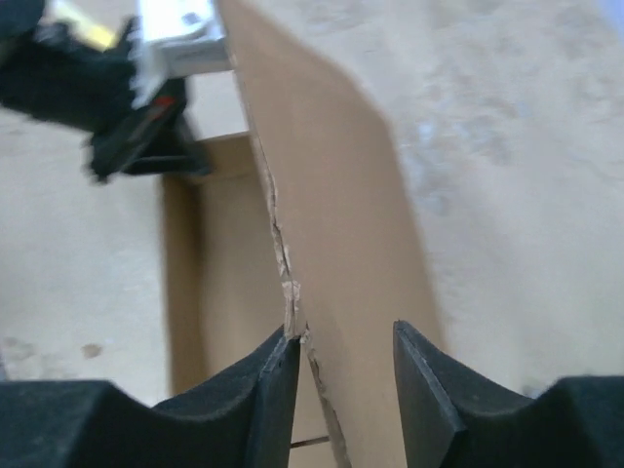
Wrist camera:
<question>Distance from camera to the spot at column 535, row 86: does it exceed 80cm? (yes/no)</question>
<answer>No</answer>
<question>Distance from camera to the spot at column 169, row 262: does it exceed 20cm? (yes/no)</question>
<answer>Yes</answer>
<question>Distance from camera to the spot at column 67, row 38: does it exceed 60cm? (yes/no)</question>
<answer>No</answer>
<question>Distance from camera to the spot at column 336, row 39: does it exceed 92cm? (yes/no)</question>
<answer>No</answer>
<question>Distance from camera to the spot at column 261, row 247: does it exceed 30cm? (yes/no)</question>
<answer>Yes</answer>
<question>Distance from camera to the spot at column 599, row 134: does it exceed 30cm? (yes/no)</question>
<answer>Yes</answer>
